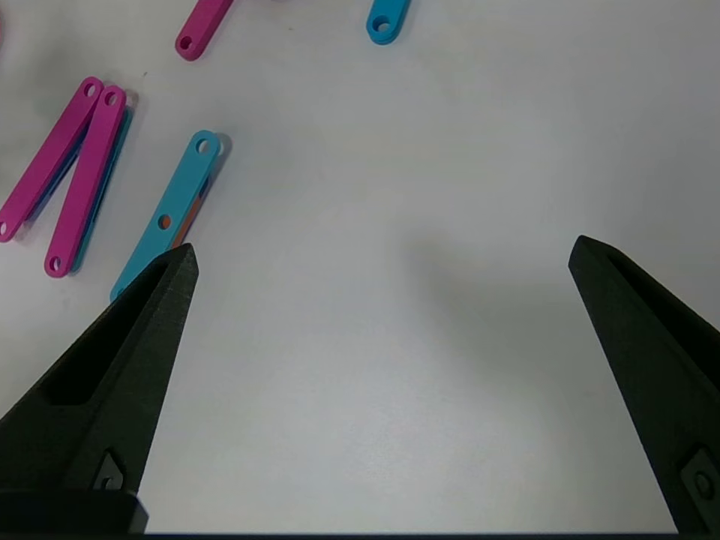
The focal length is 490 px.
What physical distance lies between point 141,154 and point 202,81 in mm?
61

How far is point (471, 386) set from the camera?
23.5 centimetres

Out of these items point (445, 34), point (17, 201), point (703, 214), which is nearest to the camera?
point (703, 214)

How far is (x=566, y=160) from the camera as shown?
0.240 metres

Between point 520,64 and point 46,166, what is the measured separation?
0.302 meters

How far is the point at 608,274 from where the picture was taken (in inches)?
4.29

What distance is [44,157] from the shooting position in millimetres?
321

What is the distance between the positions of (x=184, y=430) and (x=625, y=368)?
0.789 feet

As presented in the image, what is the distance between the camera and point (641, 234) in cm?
22.6

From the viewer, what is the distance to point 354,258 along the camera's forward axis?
26.1 cm

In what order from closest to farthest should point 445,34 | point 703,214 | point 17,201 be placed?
point 703,214 → point 445,34 → point 17,201

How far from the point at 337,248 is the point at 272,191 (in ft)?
0.175

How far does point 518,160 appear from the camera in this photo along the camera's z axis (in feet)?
0.806

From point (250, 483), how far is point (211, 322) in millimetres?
90

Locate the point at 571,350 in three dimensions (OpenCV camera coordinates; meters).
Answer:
(0.097, 0.037, 0.226)

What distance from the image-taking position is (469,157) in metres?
0.253

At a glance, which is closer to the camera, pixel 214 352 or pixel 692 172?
pixel 692 172

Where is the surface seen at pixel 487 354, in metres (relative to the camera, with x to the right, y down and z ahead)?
(0.061, 0.041, 0.236)

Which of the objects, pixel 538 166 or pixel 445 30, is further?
pixel 445 30

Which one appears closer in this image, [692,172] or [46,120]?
[692,172]

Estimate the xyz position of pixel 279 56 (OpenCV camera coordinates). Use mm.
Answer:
(-49, -128, 293)

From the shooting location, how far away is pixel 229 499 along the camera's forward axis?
25.9cm

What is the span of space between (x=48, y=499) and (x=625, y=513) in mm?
227
